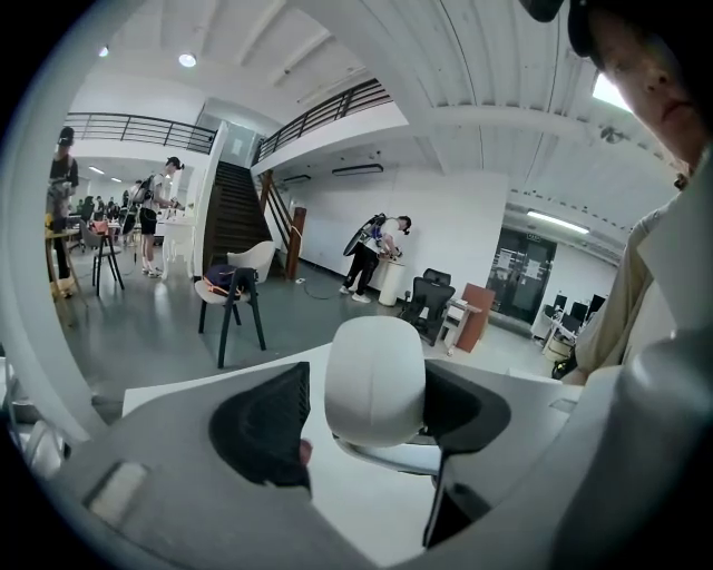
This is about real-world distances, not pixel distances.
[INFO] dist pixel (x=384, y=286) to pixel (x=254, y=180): 5.14 metres
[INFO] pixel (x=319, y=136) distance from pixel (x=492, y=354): 4.62 metres
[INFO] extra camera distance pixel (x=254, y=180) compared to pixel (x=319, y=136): 1.97 metres
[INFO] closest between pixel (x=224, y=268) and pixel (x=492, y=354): Pixel (x=224, y=268)
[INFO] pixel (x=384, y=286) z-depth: 2.69 metres
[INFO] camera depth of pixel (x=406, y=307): 2.38 metres
